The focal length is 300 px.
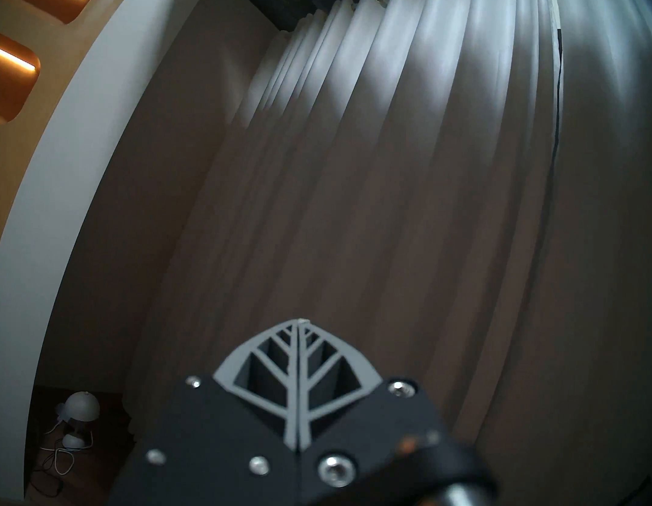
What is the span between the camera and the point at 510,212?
0.73 m

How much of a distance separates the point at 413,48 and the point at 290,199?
31.71 inches

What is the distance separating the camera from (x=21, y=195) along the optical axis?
0.63 m

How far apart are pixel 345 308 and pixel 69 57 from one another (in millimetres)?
1615

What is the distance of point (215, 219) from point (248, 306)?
63.3 cm

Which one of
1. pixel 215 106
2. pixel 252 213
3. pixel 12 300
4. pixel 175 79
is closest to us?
pixel 12 300

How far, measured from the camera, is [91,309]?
1.52 m

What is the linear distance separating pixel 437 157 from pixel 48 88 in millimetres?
1629

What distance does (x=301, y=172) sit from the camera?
1.28 meters

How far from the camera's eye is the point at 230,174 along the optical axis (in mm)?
1659

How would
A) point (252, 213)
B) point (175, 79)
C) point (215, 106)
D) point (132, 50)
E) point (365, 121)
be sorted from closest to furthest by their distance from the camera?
1. point (132, 50)
2. point (365, 121)
3. point (252, 213)
4. point (175, 79)
5. point (215, 106)

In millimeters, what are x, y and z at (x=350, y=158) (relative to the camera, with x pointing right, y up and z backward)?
(101, 364, -1138)

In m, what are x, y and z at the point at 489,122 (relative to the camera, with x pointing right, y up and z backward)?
(0.504, 0.394, -0.864)

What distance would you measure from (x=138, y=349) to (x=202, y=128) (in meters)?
1.48

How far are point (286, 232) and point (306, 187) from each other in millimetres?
215

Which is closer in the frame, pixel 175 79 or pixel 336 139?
pixel 336 139

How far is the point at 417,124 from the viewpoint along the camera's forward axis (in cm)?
102.4

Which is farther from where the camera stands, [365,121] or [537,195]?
[365,121]

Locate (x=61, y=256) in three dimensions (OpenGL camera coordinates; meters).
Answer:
(-0.785, -0.016, -0.744)

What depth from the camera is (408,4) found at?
127.4 centimetres

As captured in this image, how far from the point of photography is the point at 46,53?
36.14 inches

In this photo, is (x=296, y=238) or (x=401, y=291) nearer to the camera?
(x=401, y=291)

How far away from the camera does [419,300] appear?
0.82m
